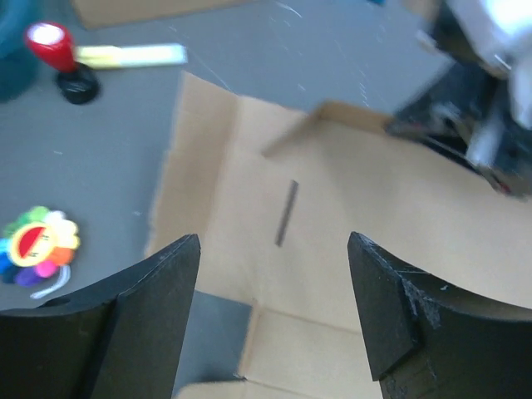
Q1. Judging by the picture, is the ready-made cardboard box @ x=95, y=12 right of the gripper or left of it?
Options: right | left
A1. left

Q2. Tell me: which way should the gripper move sideways to avoid the rainbow flower toy, left or right?
Options: left | right
A2. right

Q3. If the robot picked up the rainbow flower toy, which way would it have to carry it in the image to reach the ready-made cardboard box @ x=95, y=12, down or up?
Options: down | up
A3. up

